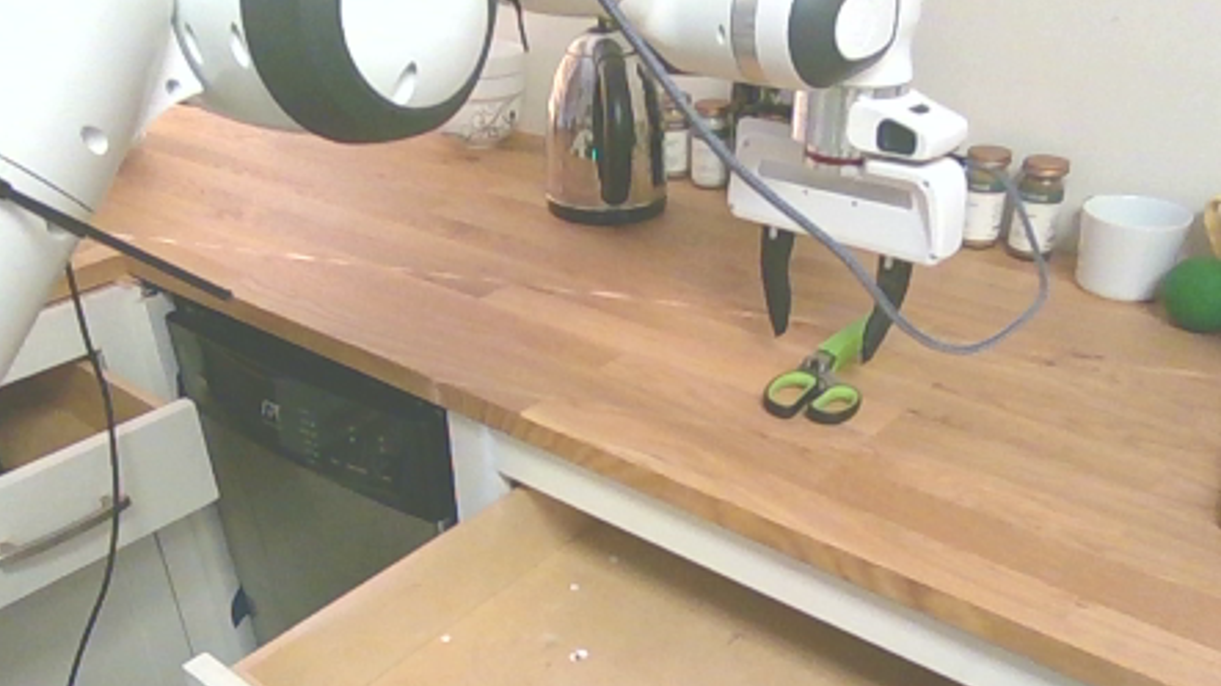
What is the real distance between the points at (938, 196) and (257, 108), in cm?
51.1
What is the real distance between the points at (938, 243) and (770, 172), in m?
0.157
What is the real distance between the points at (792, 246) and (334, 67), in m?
0.575
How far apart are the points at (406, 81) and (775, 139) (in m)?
0.513
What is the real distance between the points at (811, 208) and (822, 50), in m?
0.179
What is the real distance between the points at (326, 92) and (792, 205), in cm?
54.2
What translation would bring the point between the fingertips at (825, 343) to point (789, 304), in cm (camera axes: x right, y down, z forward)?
-2.9, -3.5, 1.1
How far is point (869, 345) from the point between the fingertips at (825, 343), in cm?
5.1
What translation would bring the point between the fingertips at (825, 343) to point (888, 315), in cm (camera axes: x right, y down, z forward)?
4.0, -1.6, -5.3
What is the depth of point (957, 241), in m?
0.791
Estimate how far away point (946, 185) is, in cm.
76.1
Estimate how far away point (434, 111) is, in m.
0.410
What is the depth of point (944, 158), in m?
0.771
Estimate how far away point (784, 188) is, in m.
0.854
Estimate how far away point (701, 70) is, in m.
0.746
